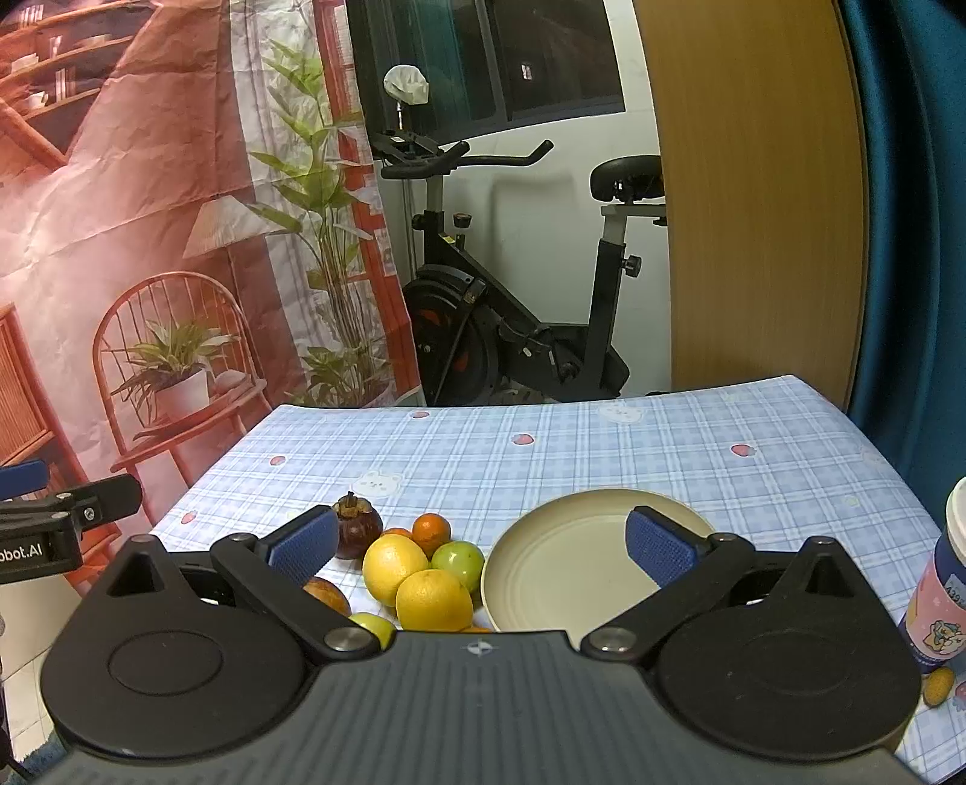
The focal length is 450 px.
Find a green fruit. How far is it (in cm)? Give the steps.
Position in the image: (460, 560)
Edge pixels: (439, 547), (481, 575)
Size in pixels = √((481 − 439)² + (575 − 547)²) = 50 px
Real size ≈ 4.1 cm
Distance = focal length × real size ÷ size in pixels = 450 × 4.1 ÷ 50 = 36.9 cm
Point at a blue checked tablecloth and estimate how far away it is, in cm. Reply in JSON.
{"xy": [604, 447], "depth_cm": 51.4}
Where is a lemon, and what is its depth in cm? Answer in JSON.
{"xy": [394, 566], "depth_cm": 33.0}
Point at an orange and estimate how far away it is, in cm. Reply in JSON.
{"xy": [433, 599], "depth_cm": 28.8}
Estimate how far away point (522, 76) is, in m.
1.302
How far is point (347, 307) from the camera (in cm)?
122.9
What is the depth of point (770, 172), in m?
0.465
